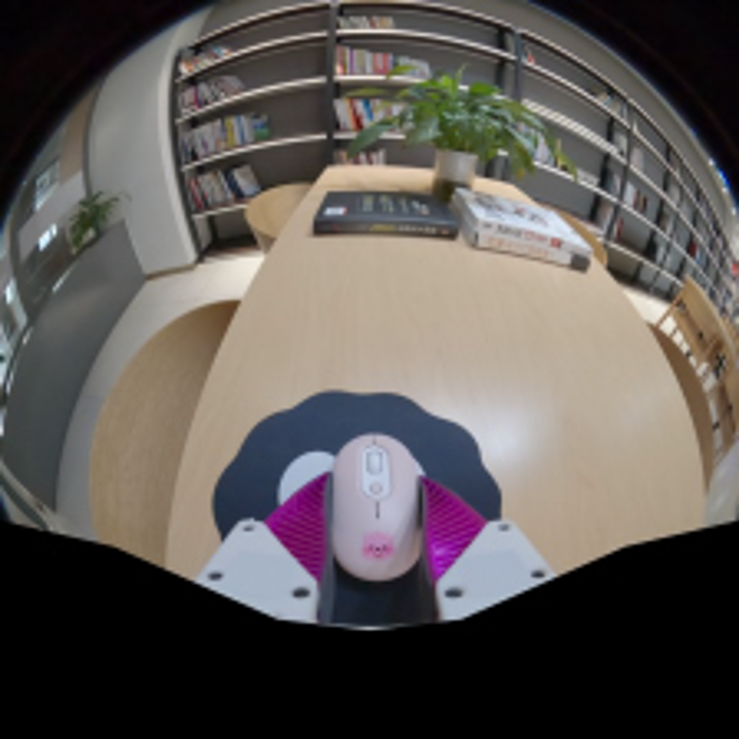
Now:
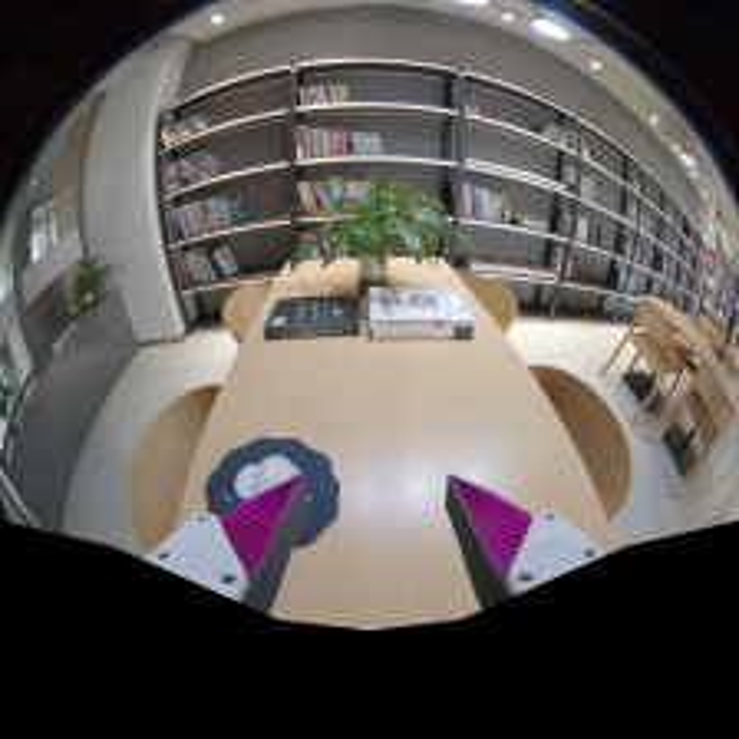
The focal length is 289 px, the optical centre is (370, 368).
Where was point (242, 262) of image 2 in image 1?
[264, 182]
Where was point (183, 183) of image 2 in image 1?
[200, 104]
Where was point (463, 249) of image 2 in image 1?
hidden
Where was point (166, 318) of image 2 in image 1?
[175, 245]
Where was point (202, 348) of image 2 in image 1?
[216, 274]
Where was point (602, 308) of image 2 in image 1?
[638, 277]
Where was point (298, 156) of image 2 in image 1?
[337, 72]
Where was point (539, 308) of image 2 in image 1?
hidden
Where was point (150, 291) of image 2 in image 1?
[158, 218]
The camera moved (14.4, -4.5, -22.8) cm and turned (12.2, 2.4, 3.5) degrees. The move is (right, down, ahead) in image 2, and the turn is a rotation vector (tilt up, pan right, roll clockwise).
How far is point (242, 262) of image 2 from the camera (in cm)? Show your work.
In image 1: (264, 182)
Lens distortion: too large to triangulate
Depth by eye ≈ 217.7 cm
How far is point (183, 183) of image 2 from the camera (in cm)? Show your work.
In image 1: (200, 104)
Lens distortion: too large to triangulate
Depth by eye ≈ 147.9 cm
